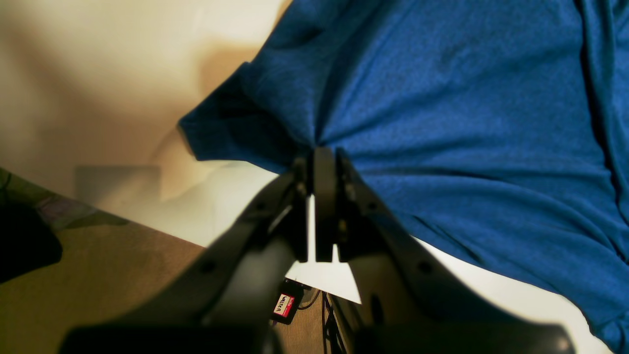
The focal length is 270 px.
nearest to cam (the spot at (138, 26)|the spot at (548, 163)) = the spot at (138, 26)
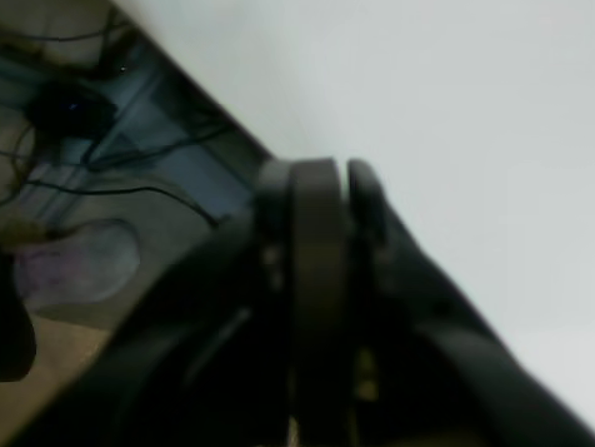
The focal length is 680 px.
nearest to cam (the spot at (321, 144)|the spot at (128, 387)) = the spot at (128, 387)
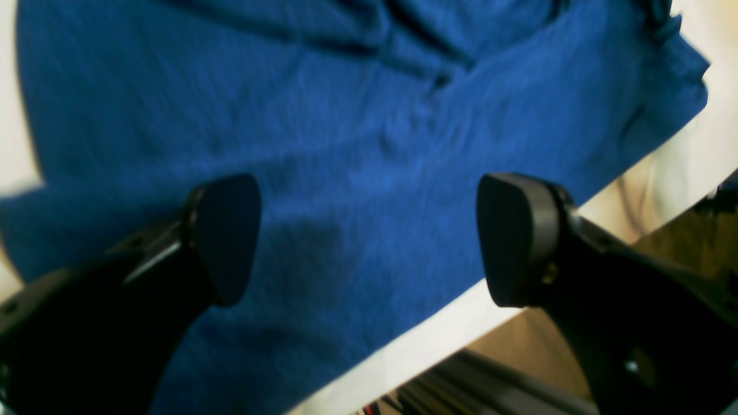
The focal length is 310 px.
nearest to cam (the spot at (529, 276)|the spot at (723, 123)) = the spot at (529, 276)
